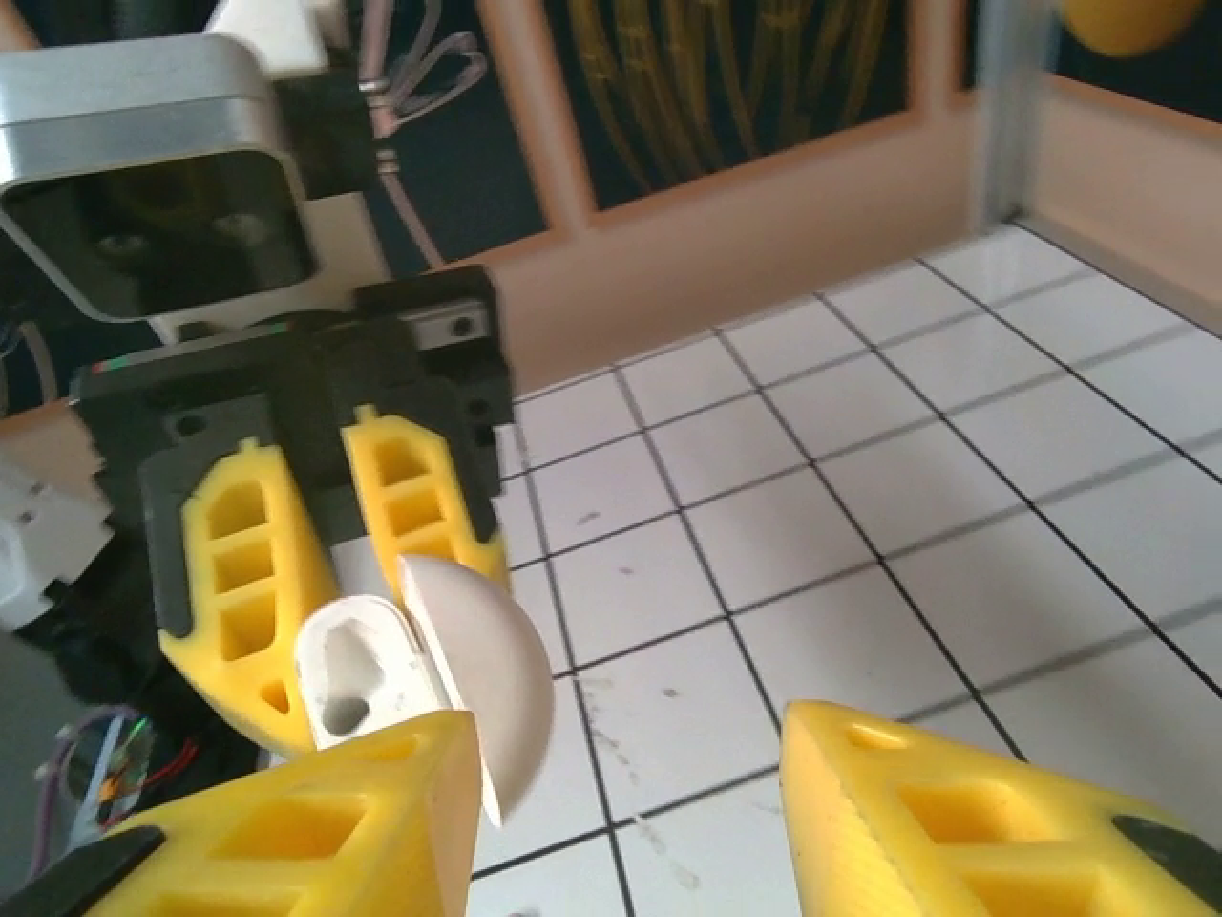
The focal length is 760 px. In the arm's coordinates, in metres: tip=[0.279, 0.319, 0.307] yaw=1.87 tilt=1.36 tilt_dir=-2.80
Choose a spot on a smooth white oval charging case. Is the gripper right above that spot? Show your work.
Smooth white oval charging case: at (379, 667)
Where the gripper would land: below the picture
Offset right in the picture ≈ -0.049 m
Offset up in the picture ≈ 0.032 m
Picture right, in the arm's axes = (cos(yaw), sin(yaw)) = (cos(1.87), sin(1.87)) = (-0.295, 0.956)
Picture up, in the arm's axes = (-sin(yaw), cos(yaw)) = (-0.956, -0.295)
Move = offset right × picture right + offset up × picture up = -0.049 × (-0.295, 0.956) + 0.032 × (-0.956, -0.295) = (-0.016, -0.056) m
Target = tip + move = (0.279, 0.319) + (-0.016, -0.056) = (0.263, 0.263) m
Length of the move = √((-0.016)² + (-0.056)²) = 0.058 m
Lined up (within 0.02 m)? 0.058 ≥ 0.02, so no
